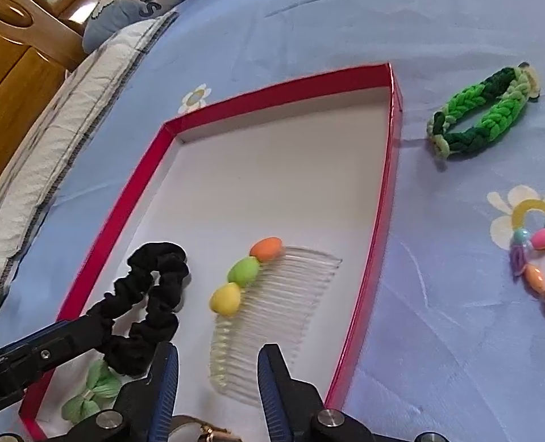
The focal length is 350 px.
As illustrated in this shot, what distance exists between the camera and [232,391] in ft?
0.494

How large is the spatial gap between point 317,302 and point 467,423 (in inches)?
3.43

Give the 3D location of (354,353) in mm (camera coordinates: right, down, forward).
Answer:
(33, 50, 126)

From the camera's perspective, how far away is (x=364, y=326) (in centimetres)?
13.5

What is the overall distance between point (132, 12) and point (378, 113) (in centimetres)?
79.5

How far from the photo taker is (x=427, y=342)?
0.122 m

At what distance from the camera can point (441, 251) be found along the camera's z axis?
0.141m

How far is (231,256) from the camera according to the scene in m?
0.203

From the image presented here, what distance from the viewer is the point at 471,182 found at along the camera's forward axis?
5.93 inches

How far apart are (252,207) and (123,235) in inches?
4.73

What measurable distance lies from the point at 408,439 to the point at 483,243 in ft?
0.278

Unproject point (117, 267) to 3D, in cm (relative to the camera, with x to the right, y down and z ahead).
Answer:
(-12.3, 3.6, 26.0)

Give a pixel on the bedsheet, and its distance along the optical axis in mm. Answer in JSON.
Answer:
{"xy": [460, 413], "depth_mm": 100}

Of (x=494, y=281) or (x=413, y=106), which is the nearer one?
(x=494, y=281)

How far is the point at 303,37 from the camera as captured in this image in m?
0.310

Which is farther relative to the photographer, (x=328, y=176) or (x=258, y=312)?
(x=328, y=176)

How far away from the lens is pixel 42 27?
793mm

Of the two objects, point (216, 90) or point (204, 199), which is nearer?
point (204, 199)

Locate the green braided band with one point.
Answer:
[480, 112]
